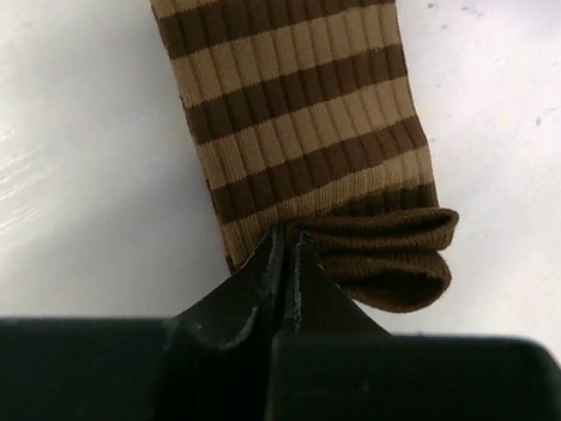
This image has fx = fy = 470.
Please verify whether the lens is less than 0.08 m from point (34, 5). Yes or no?

no

how far between point (341, 210) and point (231, 263)
Report lengths in meters. No need to be exact. Tell me briefly.

Taking depth into account, point (341, 210) and point (231, 263) are 0.04 m apart.

Check whether the distance from the camera to point (231, 263) is below 0.1 m. Yes or no?

no

If you measured from the camera, would point (525, 211) or point (163, 4) be closer? Tell me briefly.

Comparing point (525, 211) and point (163, 4), the smaller distance from the camera belongs to point (163, 4).

